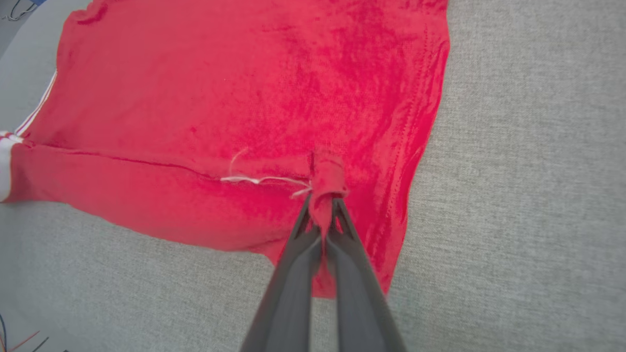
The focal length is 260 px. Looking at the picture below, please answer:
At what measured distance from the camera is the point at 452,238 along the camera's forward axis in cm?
12.7

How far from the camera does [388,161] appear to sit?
139 millimetres

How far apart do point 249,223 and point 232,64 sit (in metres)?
0.119

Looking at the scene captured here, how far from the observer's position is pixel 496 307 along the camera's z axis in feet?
0.381

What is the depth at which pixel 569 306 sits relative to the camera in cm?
10.8

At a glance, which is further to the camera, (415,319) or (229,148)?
(229,148)

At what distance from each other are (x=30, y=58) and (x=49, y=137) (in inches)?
8.25

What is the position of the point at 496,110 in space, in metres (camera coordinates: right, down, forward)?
(0.099, -0.035, 0.135)

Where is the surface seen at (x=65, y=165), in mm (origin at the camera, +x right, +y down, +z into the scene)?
(-200, -9, 199)

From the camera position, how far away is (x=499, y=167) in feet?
0.420

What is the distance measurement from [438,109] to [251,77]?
0.411ft

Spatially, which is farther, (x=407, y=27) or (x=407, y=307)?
(x=407, y=27)

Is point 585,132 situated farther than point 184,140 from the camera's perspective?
No

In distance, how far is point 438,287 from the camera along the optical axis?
0.125 m

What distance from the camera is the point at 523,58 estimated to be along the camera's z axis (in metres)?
0.139

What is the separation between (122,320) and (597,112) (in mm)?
311

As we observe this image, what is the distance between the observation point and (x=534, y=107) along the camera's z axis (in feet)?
0.428
